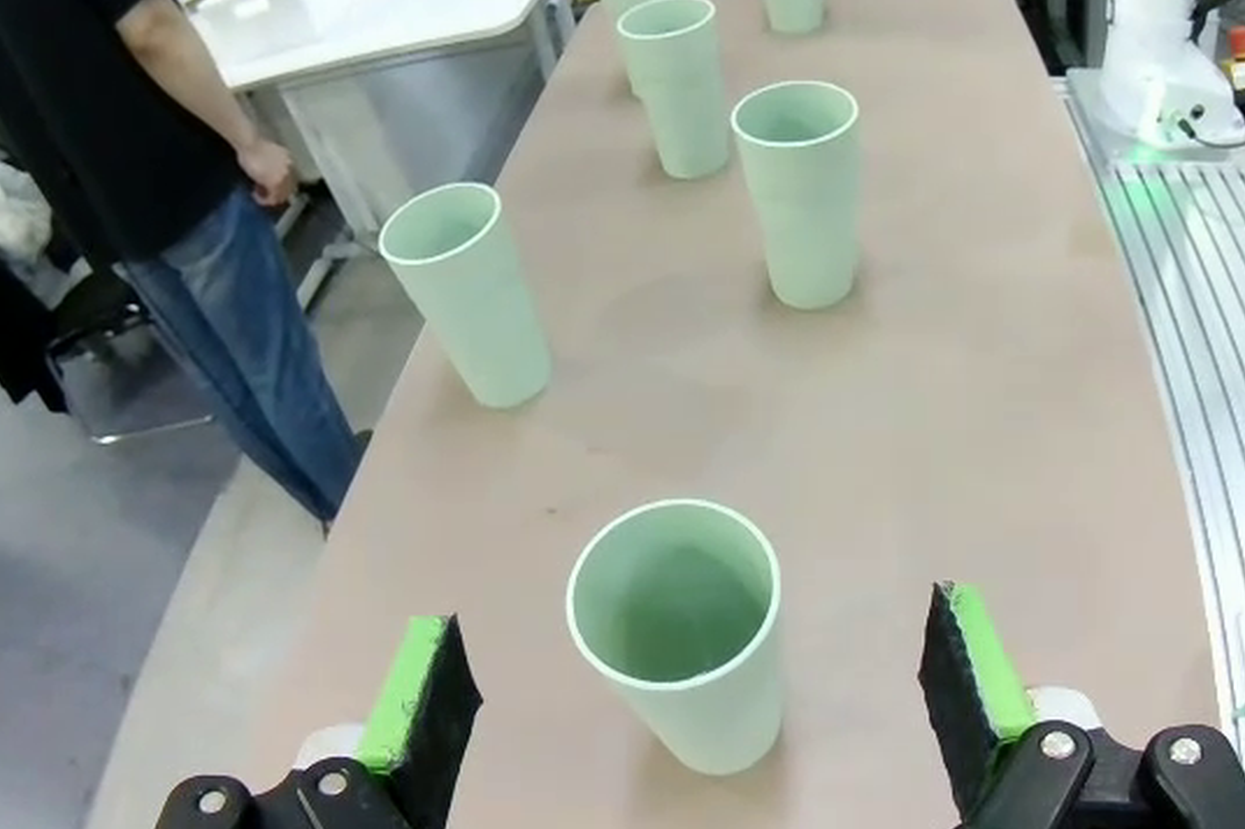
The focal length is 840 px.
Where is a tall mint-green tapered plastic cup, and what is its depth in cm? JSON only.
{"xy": [479, 310], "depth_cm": 57.0}
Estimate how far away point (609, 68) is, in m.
1.018
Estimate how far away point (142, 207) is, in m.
1.056
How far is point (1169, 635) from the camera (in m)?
0.417
